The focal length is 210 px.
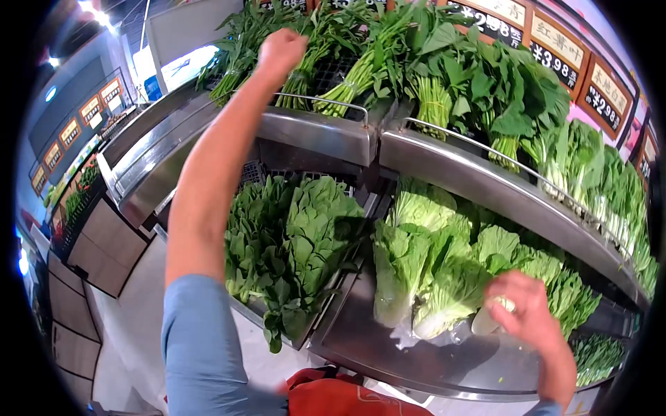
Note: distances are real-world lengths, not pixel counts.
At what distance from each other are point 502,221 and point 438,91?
35.6 cm

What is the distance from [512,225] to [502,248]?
0.273ft

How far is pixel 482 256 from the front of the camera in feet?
1.342

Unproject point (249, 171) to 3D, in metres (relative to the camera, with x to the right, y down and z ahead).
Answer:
(-0.308, -0.127, 0.659)

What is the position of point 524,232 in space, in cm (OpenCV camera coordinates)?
(50.2, 6.2, 42.0)

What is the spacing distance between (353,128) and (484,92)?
0.244m

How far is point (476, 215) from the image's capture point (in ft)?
1.658

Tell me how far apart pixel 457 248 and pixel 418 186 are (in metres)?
0.176

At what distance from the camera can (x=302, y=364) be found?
1065mm

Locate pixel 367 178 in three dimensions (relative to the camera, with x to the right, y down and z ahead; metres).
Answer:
(0.093, -0.108, 0.744)

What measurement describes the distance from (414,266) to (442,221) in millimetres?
150

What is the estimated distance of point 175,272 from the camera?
0.159 meters

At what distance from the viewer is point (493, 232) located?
407 mm

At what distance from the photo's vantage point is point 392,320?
18.34 inches

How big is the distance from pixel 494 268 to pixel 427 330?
0.225m

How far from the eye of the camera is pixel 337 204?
23.49 inches

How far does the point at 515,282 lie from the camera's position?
18.0 cm

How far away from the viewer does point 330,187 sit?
1.934 feet
